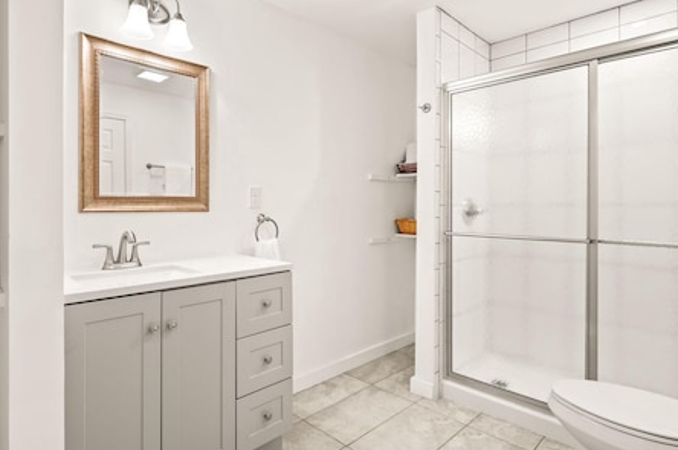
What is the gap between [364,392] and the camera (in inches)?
98.6

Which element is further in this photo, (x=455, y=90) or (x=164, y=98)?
(x=455, y=90)

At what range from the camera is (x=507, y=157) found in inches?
106

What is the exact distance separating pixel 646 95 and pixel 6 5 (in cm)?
297

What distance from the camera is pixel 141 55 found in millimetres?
1645

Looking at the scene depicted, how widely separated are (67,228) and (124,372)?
67 centimetres

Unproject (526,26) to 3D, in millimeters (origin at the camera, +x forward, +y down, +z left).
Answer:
(2709, -1370, -1260)

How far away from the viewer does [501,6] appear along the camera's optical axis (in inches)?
94.9

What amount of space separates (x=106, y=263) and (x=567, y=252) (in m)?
2.66

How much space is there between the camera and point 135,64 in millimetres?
1644

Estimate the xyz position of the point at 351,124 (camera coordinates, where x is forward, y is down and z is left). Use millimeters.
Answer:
(2791, -744, -77)

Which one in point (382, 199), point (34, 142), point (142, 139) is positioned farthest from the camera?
point (382, 199)

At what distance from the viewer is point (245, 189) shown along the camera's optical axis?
213 cm

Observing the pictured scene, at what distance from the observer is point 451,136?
8.13 ft

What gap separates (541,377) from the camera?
2616 millimetres

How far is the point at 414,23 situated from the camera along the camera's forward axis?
257cm

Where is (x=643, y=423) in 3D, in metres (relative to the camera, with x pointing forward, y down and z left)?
(1.47, 0.67, -1.02)

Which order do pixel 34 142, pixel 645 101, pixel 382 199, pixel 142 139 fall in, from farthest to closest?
pixel 382 199 > pixel 645 101 > pixel 142 139 > pixel 34 142

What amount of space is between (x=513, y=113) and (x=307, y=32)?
142cm

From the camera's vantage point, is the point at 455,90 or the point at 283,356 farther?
the point at 455,90

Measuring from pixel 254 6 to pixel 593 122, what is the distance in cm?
193

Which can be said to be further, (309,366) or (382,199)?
(382,199)

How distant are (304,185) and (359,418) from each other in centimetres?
139
